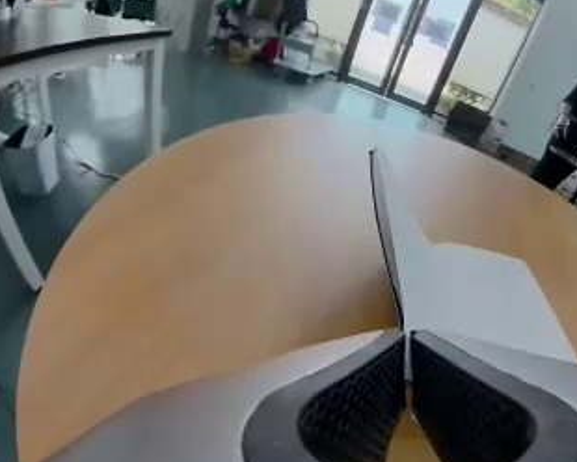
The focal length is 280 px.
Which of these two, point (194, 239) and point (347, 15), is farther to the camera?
point (347, 15)

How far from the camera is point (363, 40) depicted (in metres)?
3.379

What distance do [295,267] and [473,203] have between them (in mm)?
300

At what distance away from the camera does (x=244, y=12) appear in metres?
3.314

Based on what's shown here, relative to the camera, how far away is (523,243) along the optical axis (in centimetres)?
30.1

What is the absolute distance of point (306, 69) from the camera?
126.20 inches

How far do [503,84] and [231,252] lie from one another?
4.315 metres

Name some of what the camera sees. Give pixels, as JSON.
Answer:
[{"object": "dark desk", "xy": [36, 43]}]

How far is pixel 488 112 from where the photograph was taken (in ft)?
9.987

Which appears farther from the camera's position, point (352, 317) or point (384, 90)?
point (384, 90)

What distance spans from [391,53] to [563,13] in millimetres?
2463

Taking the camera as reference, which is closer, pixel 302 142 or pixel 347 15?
pixel 302 142

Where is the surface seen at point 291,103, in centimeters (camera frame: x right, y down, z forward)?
(-3.0, -128.7, 278.5)

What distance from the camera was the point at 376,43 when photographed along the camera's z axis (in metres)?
3.326

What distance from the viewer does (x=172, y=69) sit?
3018 mm

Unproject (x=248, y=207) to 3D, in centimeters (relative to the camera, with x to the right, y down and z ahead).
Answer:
(-4.0, -2.3, 29.7)

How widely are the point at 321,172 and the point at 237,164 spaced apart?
4.09 inches

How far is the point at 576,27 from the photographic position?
1.690 meters
